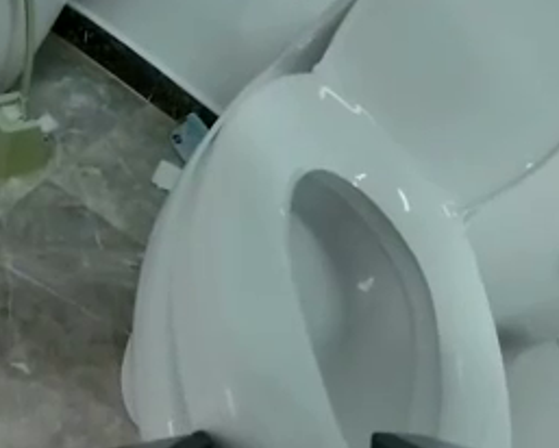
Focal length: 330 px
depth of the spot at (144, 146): 748 mm.
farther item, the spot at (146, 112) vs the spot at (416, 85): The spot at (146, 112).
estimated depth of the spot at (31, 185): 519 mm.
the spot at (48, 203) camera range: 525 mm.
